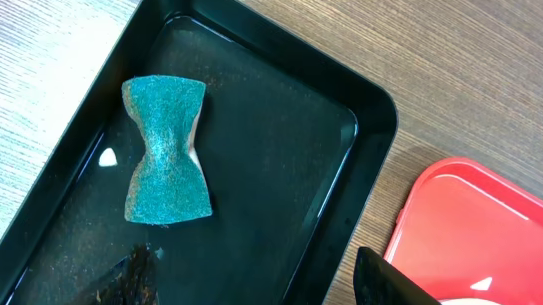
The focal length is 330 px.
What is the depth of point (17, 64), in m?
0.214
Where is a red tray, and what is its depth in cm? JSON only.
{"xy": [480, 231], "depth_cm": 28.1}
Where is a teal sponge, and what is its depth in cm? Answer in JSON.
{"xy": [167, 160], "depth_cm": 19.2}
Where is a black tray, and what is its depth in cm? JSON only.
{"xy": [373, 120], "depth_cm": 24.3}
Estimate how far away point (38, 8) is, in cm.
21.8
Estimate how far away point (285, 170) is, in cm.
24.7
